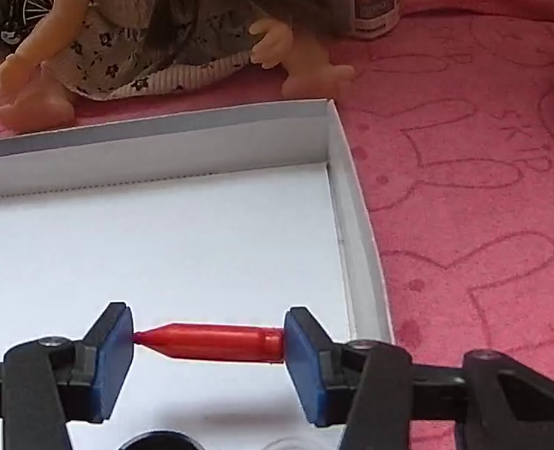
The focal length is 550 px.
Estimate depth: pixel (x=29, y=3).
The depth is 37.8 cm.
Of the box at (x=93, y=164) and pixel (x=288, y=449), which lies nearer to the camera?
That would be pixel (x=288, y=449).
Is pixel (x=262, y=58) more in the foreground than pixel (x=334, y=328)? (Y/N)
N
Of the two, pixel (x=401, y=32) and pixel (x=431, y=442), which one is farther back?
I think pixel (x=401, y=32).
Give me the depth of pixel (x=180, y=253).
Around 22.9 cm.
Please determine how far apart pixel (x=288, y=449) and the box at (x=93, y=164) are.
Roughly 16.3 cm in a straight line.
